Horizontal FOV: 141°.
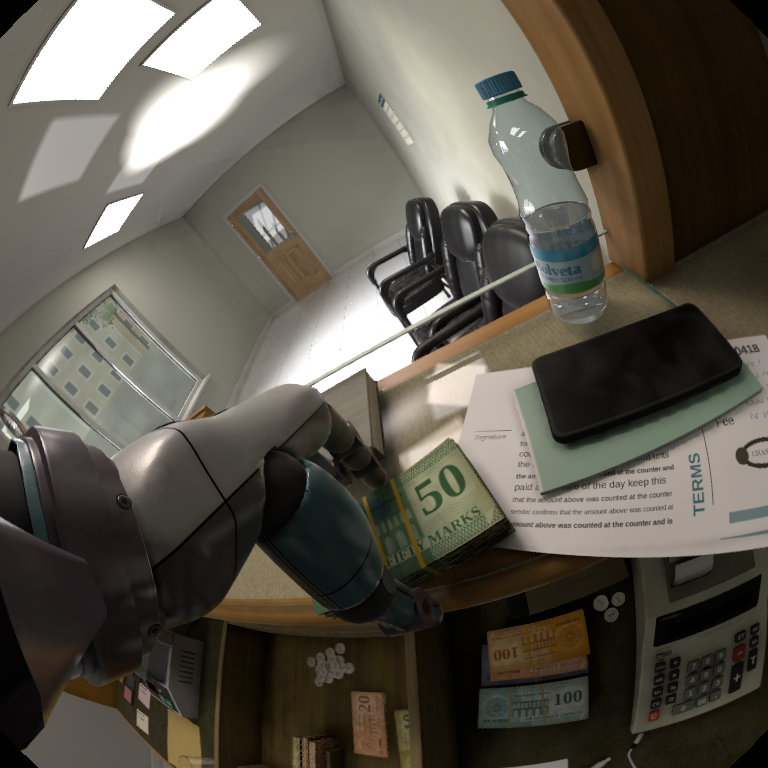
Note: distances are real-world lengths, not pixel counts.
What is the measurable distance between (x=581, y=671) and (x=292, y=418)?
0.477 metres

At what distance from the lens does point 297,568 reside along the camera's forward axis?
0.087 m

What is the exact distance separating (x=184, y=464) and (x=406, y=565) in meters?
0.149

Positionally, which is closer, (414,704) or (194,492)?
(194,492)

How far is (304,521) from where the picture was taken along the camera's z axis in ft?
0.282

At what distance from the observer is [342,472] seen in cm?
20.2

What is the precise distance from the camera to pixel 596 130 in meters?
0.157

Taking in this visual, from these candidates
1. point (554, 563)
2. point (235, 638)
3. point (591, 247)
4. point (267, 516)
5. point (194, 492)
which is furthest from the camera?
point (235, 638)

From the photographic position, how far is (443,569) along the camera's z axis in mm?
169

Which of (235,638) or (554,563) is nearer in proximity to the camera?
(554,563)

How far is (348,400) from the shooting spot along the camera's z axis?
317 mm

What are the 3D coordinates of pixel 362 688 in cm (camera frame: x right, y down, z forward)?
(-3.7, 52.4, 35.2)

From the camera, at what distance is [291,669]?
0.426 metres

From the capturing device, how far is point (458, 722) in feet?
0.833

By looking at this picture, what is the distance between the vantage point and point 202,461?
0.229 feet

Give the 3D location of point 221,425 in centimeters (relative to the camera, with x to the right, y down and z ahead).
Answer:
(-4.8, 1.2, 8.4)

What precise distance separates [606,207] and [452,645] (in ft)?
2.019

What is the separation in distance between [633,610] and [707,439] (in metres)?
0.339

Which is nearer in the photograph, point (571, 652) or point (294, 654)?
point (571, 652)

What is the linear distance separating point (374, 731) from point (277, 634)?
316 mm

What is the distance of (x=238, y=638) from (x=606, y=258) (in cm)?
129.6

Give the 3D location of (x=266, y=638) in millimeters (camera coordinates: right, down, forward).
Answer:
(-266, 577, 504)

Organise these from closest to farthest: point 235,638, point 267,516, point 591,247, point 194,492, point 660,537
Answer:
point 194,492
point 267,516
point 660,537
point 591,247
point 235,638
